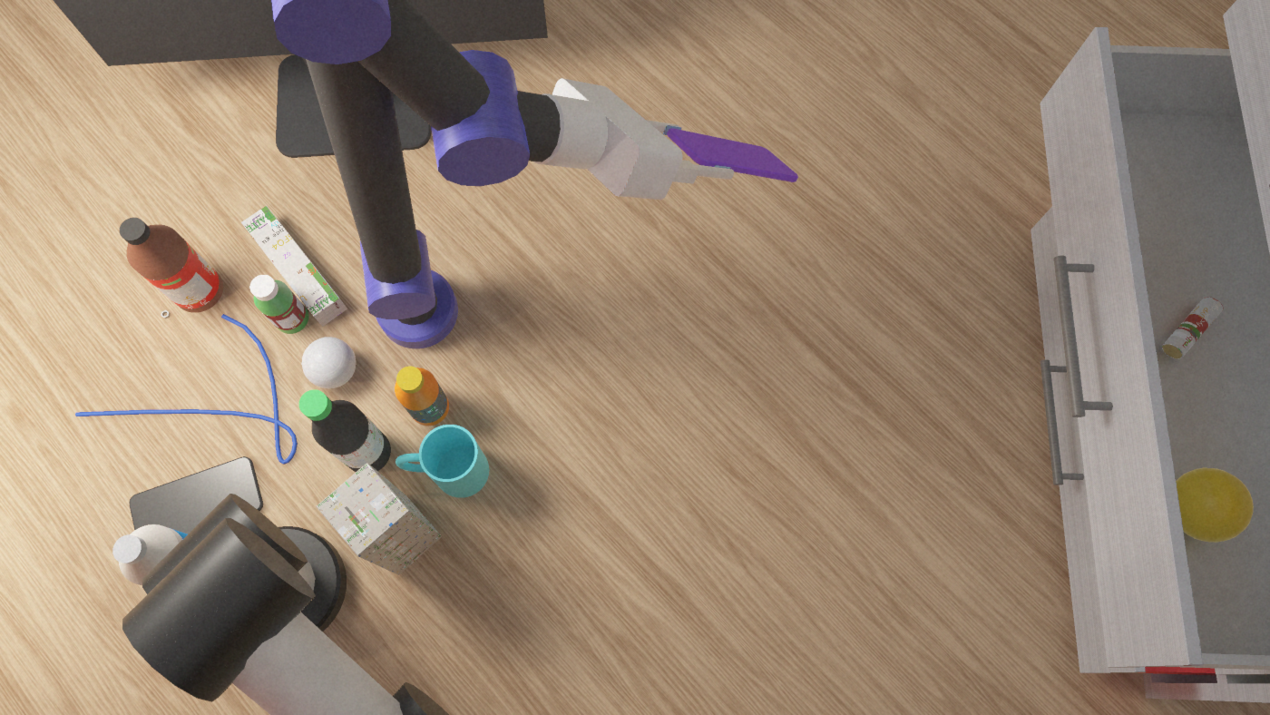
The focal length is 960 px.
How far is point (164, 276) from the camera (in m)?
1.19
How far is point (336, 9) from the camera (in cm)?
66.9
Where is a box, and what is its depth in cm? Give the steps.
Location: (294, 266)
Edge pixels: (254, 213), (334, 317)
Size in pixels = √((334 - 254)² + (317 - 213)²) = 131 px
Physical size ≈ 18.4 cm
Distance from the camera = focal length × physical size / size in pixels = 960 × 18.4 / 131 = 134.8 cm
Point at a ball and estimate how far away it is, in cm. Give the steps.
Location: (328, 362)
Edge pixels: (302, 362), (355, 362)
Size in pixels = 355 - 302 = 53 px
Physical size ≈ 6.4 cm
Distance from the camera = focal length × physical size / size in pixels = 960 × 6.4 / 53 = 115.9 cm
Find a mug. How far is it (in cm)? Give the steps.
Location: (450, 461)
Edge pixels: (422, 442), (487, 478)
Size in pixels = √((487 - 422)² + (478 - 442)²) = 74 px
Physical size ≈ 9.1 cm
Distance from the camera = focal length × physical size / size in pixels = 960 × 9.1 / 74 = 118.1 cm
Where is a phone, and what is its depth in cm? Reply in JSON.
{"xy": [731, 155], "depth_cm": 106.6}
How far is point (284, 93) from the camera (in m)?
1.40
